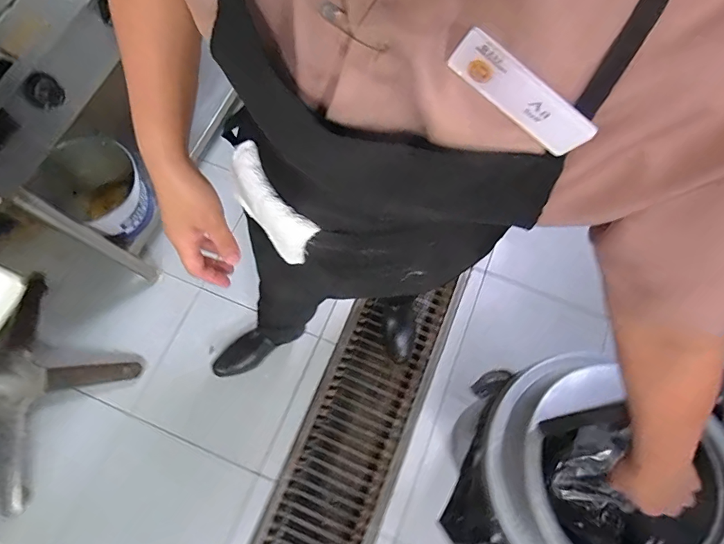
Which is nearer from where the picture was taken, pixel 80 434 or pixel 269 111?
pixel 269 111

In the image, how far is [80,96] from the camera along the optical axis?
2.532 ft

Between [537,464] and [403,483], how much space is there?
25.74 inches

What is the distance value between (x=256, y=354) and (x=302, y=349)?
149mm

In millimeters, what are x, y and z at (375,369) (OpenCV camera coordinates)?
(47, 338, 1459)

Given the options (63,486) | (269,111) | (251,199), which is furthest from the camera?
(63,486)

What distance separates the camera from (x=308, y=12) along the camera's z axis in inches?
7.94

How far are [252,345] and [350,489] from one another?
1.797 feet

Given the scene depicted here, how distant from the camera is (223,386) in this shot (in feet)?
4.081

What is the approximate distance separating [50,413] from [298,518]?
0.783m

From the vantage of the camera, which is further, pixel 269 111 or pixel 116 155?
pixel 116 155

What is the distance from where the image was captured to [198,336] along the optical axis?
4.256 ft

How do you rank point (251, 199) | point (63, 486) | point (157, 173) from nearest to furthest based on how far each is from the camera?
point (157, 173)
point (251, 199)
point (63, 486)

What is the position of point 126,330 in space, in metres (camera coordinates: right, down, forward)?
(-0.725, 0.180, 1.294)

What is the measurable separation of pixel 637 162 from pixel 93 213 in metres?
1.325

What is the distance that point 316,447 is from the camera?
134.5cm

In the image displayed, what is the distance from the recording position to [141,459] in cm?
119.9

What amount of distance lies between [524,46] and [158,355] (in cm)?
133.3

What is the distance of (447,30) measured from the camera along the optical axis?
20.3 cm

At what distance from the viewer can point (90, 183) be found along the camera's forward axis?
1.150m

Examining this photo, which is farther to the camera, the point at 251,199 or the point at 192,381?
the point at 192,381

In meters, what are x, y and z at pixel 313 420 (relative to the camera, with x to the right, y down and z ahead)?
(-0.143, 0.439, 1.241)

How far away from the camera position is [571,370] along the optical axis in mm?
732
